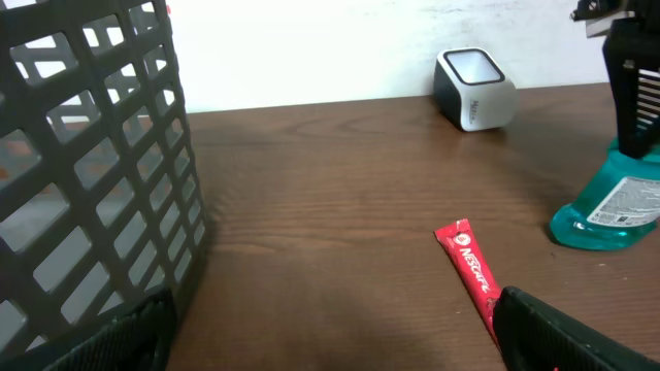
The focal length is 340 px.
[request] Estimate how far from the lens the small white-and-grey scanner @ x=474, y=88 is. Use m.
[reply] 0.453 m
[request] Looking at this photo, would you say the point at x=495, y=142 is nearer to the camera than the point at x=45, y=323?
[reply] Nope
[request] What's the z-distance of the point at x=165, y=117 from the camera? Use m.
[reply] 0.210 m
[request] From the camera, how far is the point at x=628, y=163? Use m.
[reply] 0.241 m
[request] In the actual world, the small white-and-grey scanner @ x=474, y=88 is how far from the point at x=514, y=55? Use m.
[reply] 0.195 m
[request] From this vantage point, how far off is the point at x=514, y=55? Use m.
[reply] 0.575 m
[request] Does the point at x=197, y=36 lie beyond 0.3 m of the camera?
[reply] Yep
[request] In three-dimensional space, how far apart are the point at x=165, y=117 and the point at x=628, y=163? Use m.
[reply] 0.323 m
